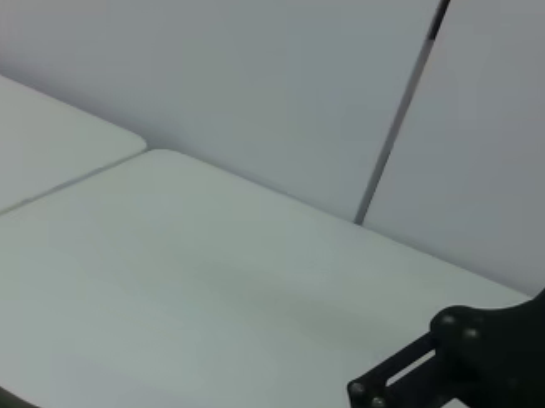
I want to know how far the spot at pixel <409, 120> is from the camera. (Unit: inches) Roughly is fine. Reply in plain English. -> In camera coordinates, the spot at pixel <409, 120> has a depth of 33 inches.
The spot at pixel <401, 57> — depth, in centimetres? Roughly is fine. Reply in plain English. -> The distance from the camera to the spot at pixel <401, 57> is 82 centimetres.
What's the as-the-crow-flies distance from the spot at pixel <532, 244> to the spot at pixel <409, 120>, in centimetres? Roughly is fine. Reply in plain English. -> The vector from the spot at pixel <532, 244> to the spot at pixel <409, 120> has a length of 14 centimetres.
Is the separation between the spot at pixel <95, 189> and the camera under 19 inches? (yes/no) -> No.
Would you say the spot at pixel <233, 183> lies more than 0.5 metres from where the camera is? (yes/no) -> Yes.
